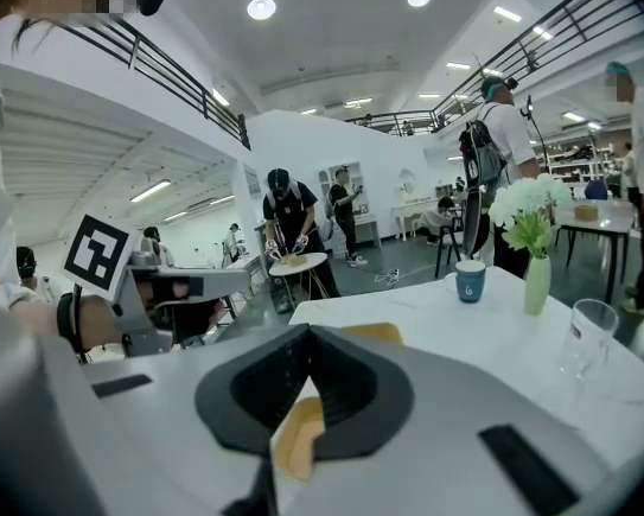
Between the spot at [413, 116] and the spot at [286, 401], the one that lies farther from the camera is the spot at [413, 116].
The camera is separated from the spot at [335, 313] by 0.52 m.
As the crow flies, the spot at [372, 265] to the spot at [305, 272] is 1.58 m.
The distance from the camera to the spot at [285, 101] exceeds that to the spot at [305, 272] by 2.46 m.
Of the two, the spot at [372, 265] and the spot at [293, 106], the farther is the spot at [293, 106].
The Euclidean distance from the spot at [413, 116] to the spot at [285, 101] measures 3.97 m.
